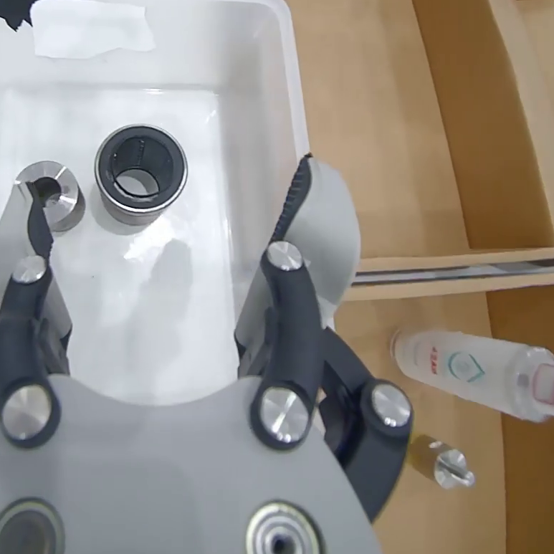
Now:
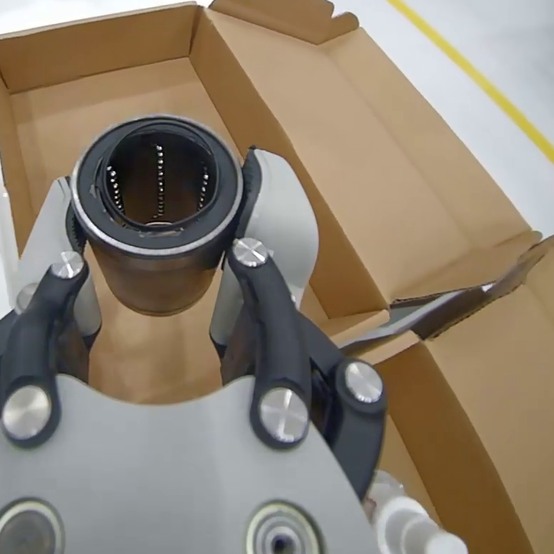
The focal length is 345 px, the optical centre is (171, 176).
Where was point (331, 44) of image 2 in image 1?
[529, 4]
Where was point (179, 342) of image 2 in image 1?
hidden
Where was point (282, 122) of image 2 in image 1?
[511, 57]
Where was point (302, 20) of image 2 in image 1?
out of view
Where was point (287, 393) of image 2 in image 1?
on the gripper
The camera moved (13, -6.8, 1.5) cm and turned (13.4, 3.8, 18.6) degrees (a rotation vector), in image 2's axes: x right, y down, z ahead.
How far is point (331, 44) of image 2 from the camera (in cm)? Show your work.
In image 1: (529, 4)
Lens distortion: too large to triangulate
Depth ≈ 45.7 cm
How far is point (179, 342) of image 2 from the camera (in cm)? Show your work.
In image 1: hidden, so can't triangulate
Depth ≈ 25.5 cm
